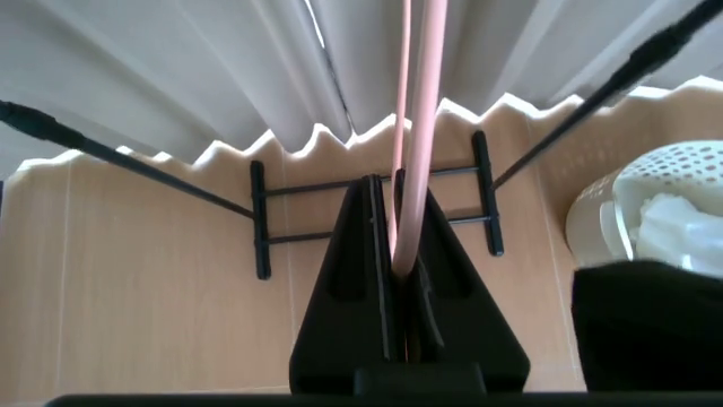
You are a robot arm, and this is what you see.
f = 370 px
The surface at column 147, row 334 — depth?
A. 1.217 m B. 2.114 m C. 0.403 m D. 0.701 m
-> A. 1.217 m
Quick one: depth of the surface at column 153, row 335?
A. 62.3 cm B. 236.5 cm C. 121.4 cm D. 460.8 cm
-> C. 121.4 cm
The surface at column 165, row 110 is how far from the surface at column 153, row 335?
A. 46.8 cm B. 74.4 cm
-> B. 74.4 cm
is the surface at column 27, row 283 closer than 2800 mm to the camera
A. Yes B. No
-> A. Yes
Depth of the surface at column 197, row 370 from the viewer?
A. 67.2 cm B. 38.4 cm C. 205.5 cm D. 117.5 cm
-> D. 117.5 cm
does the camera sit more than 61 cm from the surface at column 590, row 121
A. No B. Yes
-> B. Yes
